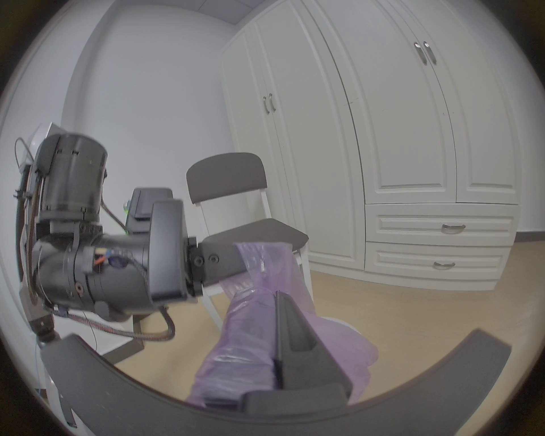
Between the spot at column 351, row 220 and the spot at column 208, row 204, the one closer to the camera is the spot at column 351, row 220.
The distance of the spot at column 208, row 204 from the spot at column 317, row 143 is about 88 centimeters.
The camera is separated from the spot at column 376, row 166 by 51 centimeters.
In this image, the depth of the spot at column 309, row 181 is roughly 73 centimeters.
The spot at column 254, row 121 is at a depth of 81 centimeters.
